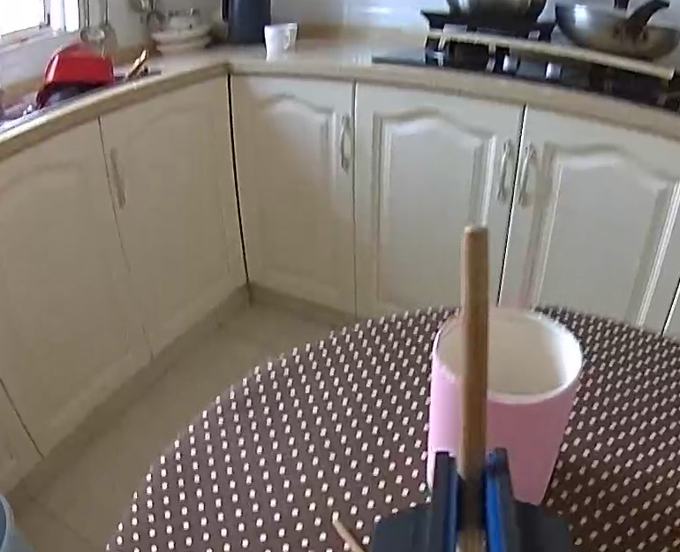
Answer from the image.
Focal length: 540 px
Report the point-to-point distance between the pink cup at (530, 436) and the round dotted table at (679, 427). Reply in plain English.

The distance is about 18.8 cm.

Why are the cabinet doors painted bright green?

They aren't; they're cream or off-white.

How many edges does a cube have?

Twelve

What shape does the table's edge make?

A rounded curve

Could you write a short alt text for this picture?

A gripper holds a wooden stick near a pink cup in a kitchen with pale cabinets.

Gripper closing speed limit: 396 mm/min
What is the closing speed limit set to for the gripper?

396 mm/min

